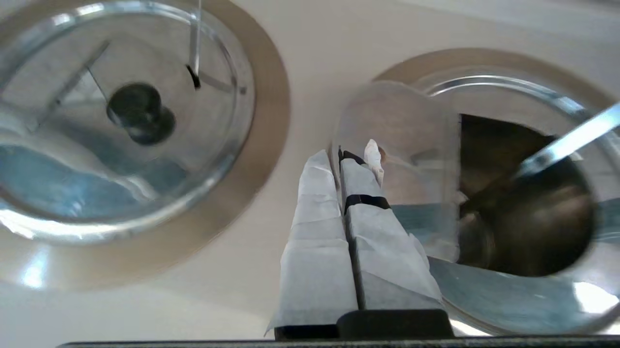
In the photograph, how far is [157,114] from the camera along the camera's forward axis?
262mm

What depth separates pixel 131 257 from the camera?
9.09 inches

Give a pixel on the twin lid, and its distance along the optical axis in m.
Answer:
[121,144], 0.263 m

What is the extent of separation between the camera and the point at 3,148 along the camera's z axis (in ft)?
0.85

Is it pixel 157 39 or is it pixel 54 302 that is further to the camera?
pixel 157 39

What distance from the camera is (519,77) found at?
284mm

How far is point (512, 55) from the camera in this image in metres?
0.30

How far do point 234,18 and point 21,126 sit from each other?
0.22 m

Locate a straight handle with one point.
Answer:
(571, 140)

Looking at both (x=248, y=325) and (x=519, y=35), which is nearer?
(x=248, y=325)

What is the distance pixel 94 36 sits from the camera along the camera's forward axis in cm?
30.9

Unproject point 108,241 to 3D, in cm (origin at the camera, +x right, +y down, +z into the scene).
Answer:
(-15.5, 5.0, 23.5)

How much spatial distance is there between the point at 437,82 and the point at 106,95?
0.990 feet

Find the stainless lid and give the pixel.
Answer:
(396, 144)

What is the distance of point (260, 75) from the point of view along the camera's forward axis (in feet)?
0.97

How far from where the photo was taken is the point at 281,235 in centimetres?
24.3

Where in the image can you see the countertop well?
(528,227)

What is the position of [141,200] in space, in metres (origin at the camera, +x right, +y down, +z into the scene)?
(-0.134, 0.020, 0.244)

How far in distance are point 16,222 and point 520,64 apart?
1.493 ft

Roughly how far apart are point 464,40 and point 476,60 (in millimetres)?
29

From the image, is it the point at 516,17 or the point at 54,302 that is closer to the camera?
the point at 54,302
